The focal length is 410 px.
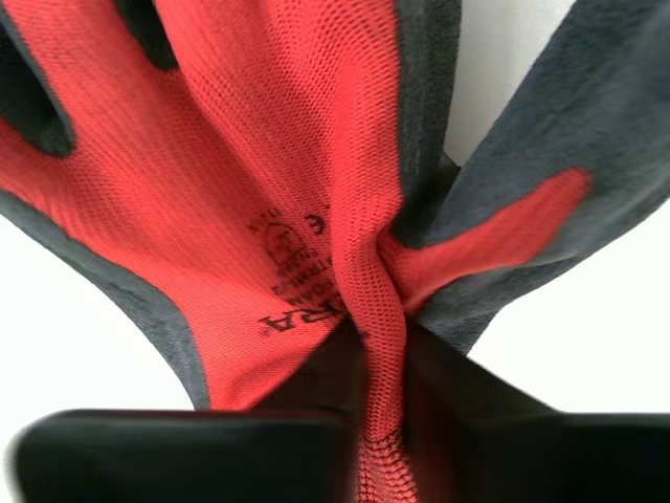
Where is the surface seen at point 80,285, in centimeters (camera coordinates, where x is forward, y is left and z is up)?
(12.2, 7.9, -1.0)

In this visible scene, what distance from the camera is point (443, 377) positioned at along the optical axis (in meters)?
0.068

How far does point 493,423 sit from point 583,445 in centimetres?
1.4

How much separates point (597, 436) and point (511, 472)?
1.2 cm

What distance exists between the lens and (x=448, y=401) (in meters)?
0.061

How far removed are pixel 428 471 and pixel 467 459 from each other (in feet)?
0.060

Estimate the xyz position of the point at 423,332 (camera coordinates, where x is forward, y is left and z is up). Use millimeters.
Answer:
(89, -18, -17)

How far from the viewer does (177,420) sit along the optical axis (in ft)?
0.111

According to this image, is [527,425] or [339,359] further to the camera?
[339,359]

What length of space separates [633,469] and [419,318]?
0.218 ft

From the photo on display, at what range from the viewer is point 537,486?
0.039 m

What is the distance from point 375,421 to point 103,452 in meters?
0.060

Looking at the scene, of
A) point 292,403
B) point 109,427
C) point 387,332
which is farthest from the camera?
point 387,332

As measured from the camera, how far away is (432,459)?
6.7 centimetres

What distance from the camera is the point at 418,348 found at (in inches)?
3.18

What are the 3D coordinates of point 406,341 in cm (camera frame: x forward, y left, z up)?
(8.5, -1.4, -1.8)

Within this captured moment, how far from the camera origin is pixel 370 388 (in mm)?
85

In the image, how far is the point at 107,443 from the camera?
0.034 meters

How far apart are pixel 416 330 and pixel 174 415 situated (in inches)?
2.51

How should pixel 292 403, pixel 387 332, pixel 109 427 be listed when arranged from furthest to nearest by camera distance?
pixel 387 332 > pixel 292 403 > pixel 109 427

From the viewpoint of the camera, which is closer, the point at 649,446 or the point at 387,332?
the point at 649,446

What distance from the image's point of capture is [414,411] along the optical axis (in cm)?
7.7
